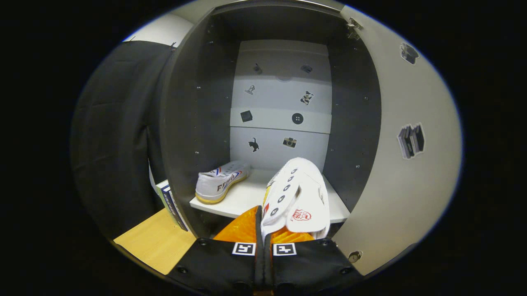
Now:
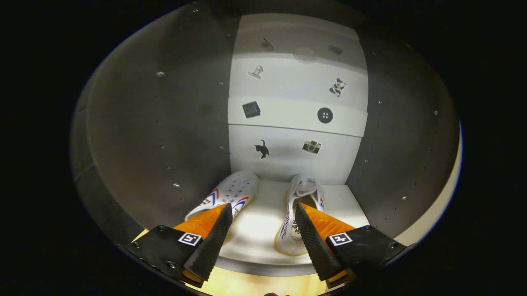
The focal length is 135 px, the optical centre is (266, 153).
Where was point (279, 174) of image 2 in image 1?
[266, 164]
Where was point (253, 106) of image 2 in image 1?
[248, 114]
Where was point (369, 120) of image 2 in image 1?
[333, 120]
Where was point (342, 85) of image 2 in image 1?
[310, 96]
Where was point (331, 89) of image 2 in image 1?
[301, 100]
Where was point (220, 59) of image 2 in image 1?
[226, 80]
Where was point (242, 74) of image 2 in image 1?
[240, 91]
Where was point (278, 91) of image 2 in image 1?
[264, 103]
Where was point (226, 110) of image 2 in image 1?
[229, 116]
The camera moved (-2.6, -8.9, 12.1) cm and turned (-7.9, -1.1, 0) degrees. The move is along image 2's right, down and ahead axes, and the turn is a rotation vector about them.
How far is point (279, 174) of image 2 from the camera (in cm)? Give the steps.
In image 1: (266, 164)
Lens distortion: small
With the camera's turn undone = (266, 164) rotated by (7.9, 1.1, 0) degrees = (269, 145)
Parallax in y = 145 - 174 = -29 px
Pixels from centre = 145 - 153 = -8 px
Depth = (focal length * move down - pixels from centre * move ahead) / parallax = (135 * (-8.9) - (-8) * 12.1) / (-29) = (-1201.5 - (-96.8)) / (-29) = -1104.7 / (-29) = 38.1 cm
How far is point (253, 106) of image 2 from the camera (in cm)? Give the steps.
In image 1: (248, 114)
Lens distortion: too large to triangulate
Estimated depth ~ 30.0 cm
